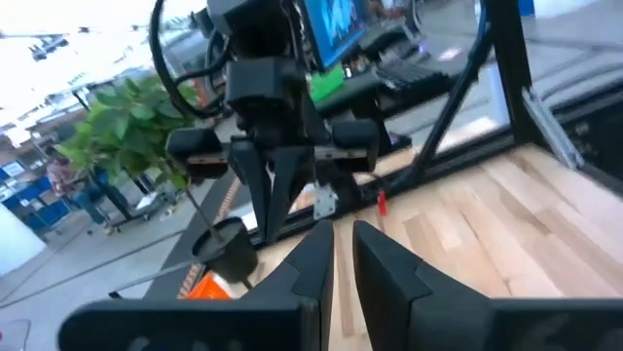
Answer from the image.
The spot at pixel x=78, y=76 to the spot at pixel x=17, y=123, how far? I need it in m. Roughly 1.127 m.
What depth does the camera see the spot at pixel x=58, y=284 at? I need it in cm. About 348.1 cm.
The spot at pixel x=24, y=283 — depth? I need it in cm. The depth is 388.9 cm.
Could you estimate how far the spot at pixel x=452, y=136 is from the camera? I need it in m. Close to 0.696 m.
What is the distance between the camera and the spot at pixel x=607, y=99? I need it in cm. It's roughly 55.3 cm from the lens.
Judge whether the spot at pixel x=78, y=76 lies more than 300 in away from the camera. no
